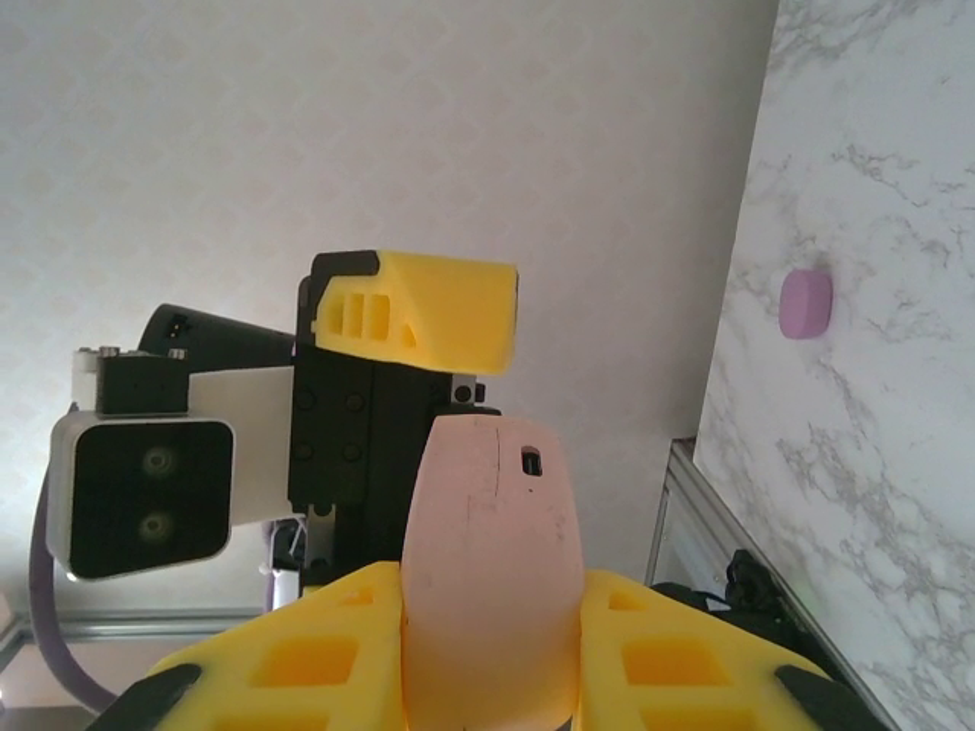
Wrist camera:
Operator: What's the camera depth reading for the small lilac rounded case? Tell me briefly.
Robot: 49.8 centimeters from the camera.
Operator: How long is the small lilac rounded case physically? Tell me briefly.
Robot: Somewhere around 5.7 centimeters.
